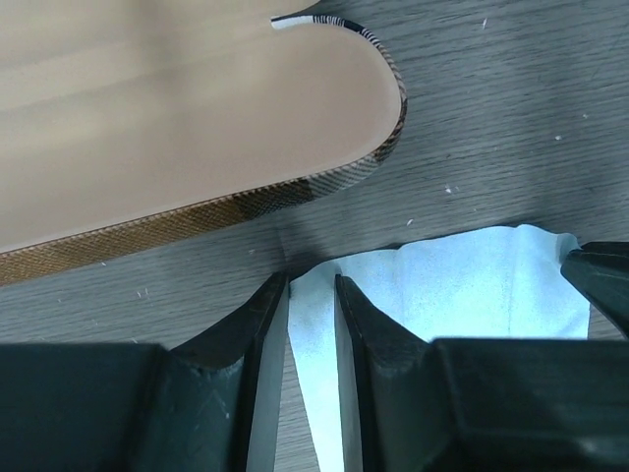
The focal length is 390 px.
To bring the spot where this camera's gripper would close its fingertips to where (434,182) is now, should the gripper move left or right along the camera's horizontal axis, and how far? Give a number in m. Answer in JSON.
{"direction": "right", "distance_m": 0.047}

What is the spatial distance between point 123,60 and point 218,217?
0.230 feet

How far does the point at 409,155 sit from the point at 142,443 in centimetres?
12.6

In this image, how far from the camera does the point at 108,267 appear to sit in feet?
0.462

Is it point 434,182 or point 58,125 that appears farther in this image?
point 434,182

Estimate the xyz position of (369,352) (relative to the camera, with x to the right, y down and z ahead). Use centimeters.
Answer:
(1.0, 2.2, 7.4)

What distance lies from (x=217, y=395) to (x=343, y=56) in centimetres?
9.0

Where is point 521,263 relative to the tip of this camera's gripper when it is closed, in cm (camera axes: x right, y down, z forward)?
(8.9, -0.6, 1.2)

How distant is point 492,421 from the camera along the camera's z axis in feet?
0.100

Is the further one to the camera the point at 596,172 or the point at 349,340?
the point at 596,172

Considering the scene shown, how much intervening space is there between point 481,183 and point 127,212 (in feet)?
0.401

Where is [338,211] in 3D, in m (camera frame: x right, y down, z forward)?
(0.009, -0.009, 0.143)

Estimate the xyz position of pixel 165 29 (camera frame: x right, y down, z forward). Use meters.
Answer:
(-0.045, -0.062, 0.115)

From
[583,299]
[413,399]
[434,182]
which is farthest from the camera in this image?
[583,299]

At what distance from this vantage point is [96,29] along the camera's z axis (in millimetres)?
113

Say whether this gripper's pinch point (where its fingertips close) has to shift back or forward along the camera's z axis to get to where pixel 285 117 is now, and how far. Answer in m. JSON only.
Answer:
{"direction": "back", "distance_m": 0.051}

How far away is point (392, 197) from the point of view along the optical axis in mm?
144

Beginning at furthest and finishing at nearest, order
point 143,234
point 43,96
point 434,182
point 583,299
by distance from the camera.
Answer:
point 583,299, point 434,182, point 43,96, point 143,234

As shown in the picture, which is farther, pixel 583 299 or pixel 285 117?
pixel 583 299

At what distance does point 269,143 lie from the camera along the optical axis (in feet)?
0.300

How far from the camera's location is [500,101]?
135mm

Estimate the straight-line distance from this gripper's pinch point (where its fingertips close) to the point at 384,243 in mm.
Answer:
33

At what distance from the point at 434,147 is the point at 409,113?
0.052ft

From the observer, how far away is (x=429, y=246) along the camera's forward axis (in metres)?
0.153

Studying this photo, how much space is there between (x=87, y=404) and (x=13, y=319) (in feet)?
0.489

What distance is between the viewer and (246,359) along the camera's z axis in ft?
0.222

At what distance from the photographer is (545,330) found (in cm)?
17.6
